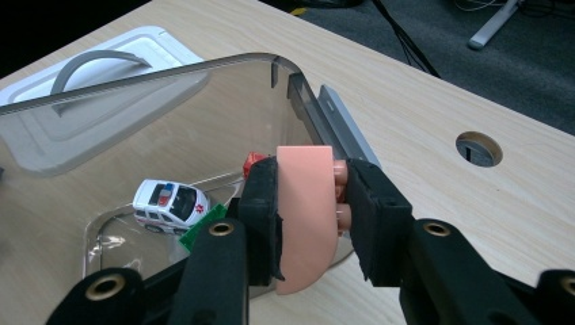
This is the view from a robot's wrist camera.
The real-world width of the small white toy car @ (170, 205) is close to 2.4 in.
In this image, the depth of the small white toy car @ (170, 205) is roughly 9.8 in.
